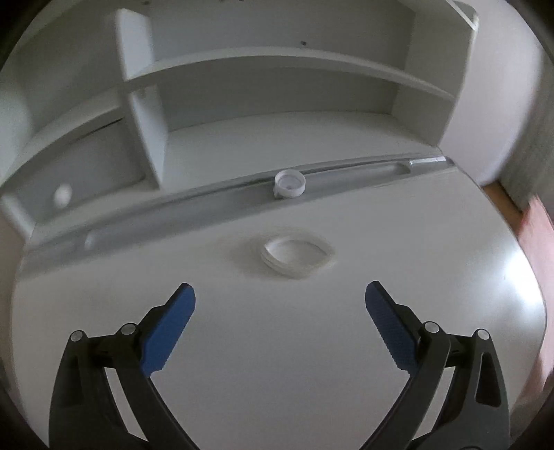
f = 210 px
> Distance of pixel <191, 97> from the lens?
About 0.269 metres.
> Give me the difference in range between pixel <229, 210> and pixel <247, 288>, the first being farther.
About 0.044 metres.
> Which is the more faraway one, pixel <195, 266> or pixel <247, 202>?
Pixel <247, 202>.
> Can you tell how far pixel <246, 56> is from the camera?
About 0.146 metres.
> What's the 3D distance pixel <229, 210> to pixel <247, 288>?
About 0.079 metres.
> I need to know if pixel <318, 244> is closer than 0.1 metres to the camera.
Nope.
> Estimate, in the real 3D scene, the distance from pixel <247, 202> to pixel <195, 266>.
About 0.079 metres.
